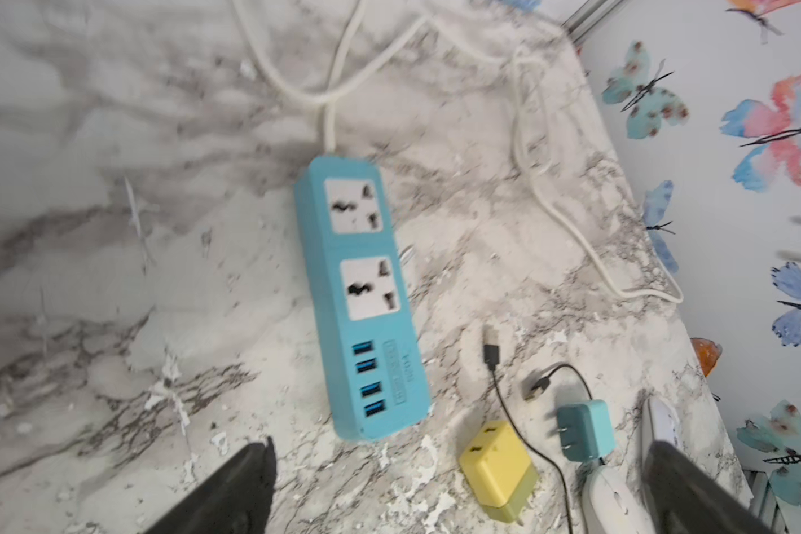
Of the teal charger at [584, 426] and the blue power strip, how many sit further right in the photo than the blue power strip: one or none?
one

If the teal charger were in the middle of the frame, which direction, right or left, would the camera turn to put the blue power strip there instead?
left

Suppose one were moved onto the camera's line of sight to the other, both keeping their distances. Which of the blue power strip or the teal charger would be blocked?
the teal charger

